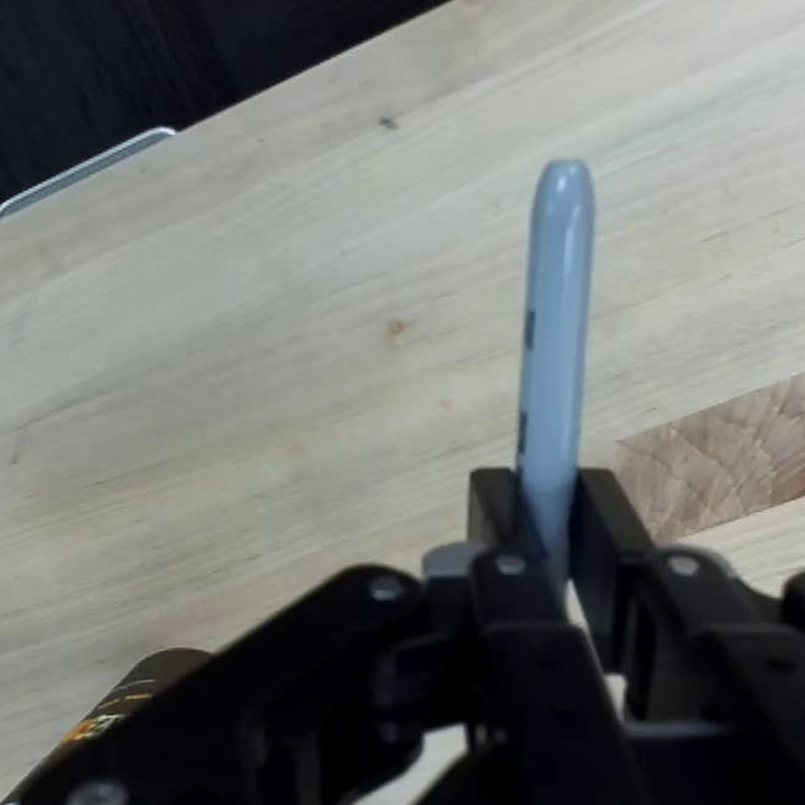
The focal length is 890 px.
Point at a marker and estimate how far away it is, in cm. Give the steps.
Position in the image: (557, 353)
Edges: (520, 369), (585, 373)
Size in pixels = √((585 − 520)² + (373 − 369)²) = 65 px
True size ≈ 1.1 cm
Distance = focal length × true size / size in pixels = 890 × 1.1 / 65 = 15.1 cm
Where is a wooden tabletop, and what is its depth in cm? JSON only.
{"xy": [209, 366], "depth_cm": 31.3}
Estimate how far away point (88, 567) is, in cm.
34.0
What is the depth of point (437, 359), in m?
0.305
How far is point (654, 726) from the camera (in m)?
0.098
